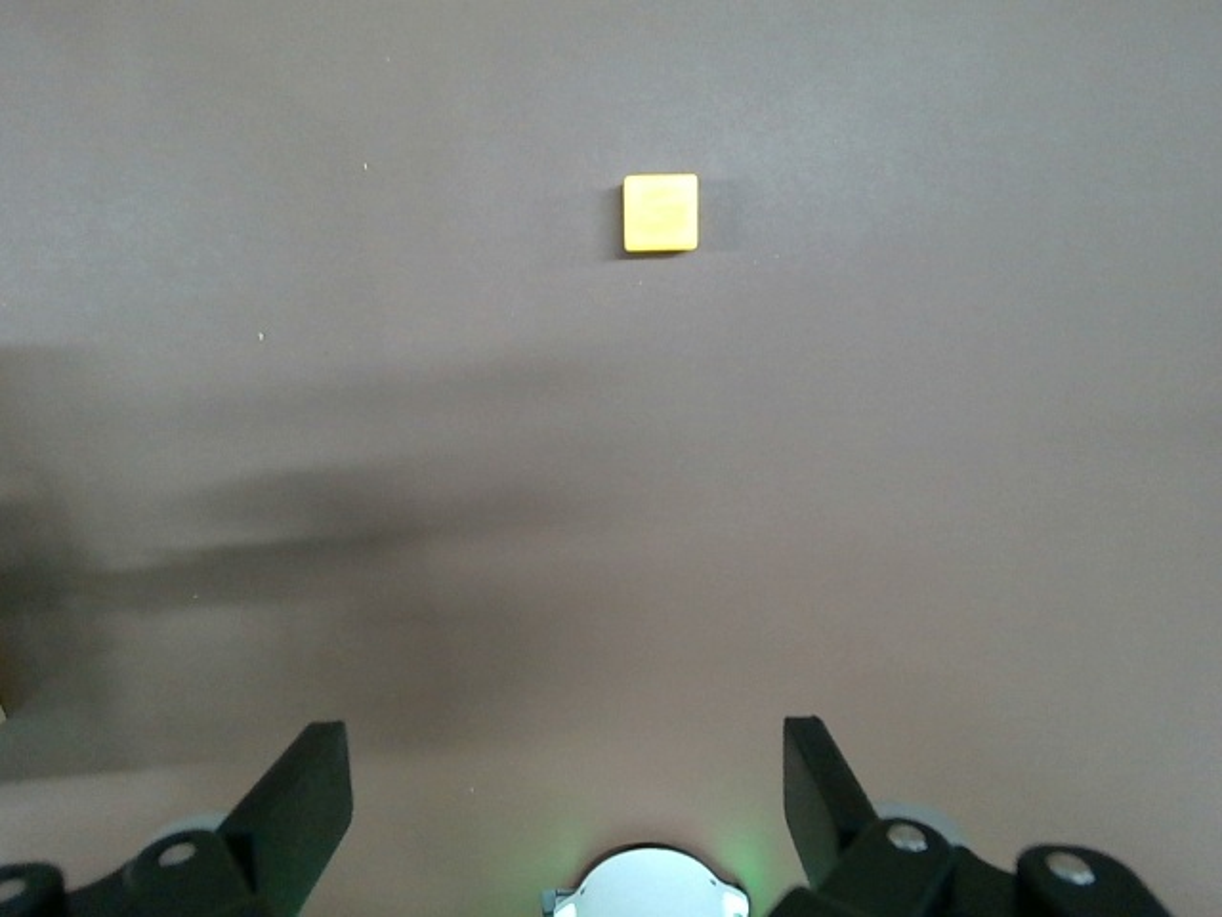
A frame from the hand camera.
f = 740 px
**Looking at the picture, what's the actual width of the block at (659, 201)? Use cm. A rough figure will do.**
5 centimetres

